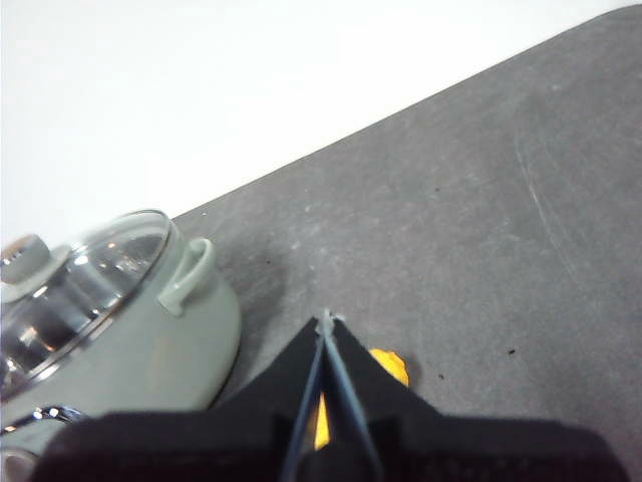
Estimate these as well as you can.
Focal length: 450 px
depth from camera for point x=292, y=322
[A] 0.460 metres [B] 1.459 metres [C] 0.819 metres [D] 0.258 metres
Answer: [A] 0.460 metres
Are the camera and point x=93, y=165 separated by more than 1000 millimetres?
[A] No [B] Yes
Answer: [A] No
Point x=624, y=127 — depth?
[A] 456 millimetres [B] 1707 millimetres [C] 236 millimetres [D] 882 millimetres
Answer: [A] 456 millimetres
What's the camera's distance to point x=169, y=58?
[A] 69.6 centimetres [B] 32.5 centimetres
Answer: [A] 69.6 centimetres
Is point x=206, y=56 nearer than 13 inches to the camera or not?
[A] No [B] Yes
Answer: [A] No
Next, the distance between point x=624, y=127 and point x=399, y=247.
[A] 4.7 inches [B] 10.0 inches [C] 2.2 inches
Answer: [B] 10.0 inches
